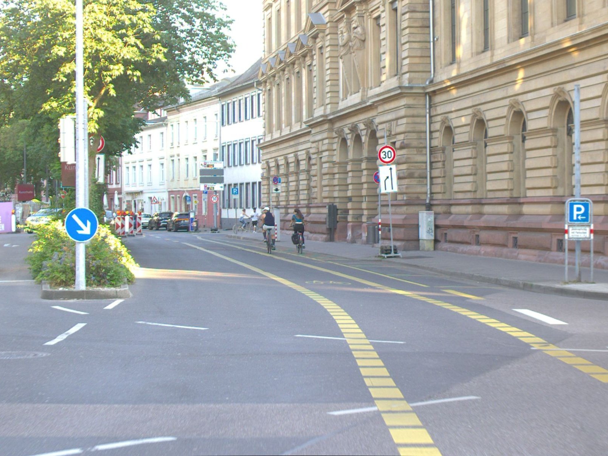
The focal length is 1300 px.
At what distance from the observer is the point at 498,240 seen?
1555 inches

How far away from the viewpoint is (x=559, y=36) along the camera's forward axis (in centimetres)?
3514

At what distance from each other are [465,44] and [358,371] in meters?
33.7

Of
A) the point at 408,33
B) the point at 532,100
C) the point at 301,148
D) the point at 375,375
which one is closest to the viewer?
the point at 375,375

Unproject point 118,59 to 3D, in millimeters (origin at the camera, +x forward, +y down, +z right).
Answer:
(35160, -4515, -5013)

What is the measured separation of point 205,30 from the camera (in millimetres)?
35025

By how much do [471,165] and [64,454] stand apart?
117ft

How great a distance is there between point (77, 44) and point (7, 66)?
493cm

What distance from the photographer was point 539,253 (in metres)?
36.0

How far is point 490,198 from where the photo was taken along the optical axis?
137 ft

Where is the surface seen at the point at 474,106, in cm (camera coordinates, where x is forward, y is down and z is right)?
(4227, -391, 554)

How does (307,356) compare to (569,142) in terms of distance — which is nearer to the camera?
(307,356)

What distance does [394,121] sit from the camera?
49.3m

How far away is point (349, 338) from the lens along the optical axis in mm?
15559

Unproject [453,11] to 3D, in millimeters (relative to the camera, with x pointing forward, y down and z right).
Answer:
(44894, -7411, 5172)

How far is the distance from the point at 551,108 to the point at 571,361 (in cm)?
2320

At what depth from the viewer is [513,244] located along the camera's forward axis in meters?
38.3

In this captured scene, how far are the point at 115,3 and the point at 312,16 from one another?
4037cm

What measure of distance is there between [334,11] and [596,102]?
97.1 feet

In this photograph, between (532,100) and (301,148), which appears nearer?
(532,100)

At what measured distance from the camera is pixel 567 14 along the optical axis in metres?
34.8

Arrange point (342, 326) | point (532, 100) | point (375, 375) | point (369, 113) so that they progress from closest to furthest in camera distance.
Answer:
point (375, 375) < point (342, 326) < point (532, 100) < point (369, 113)

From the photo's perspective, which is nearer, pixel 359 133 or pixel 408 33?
pixel 408 33
